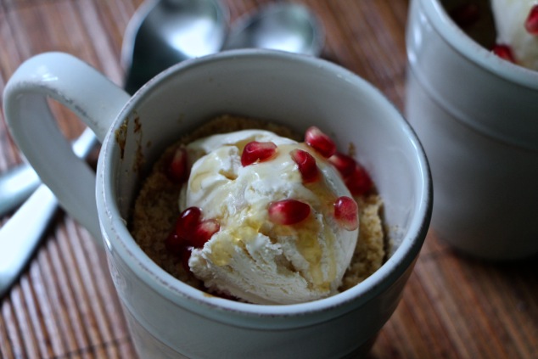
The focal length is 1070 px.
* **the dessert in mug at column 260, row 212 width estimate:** 69 millimetres
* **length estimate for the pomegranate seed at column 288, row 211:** 11 millimetres
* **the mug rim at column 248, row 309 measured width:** 83 millimetres
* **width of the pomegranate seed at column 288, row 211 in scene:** 7 millimetres
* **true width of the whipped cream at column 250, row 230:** 48 millimetres
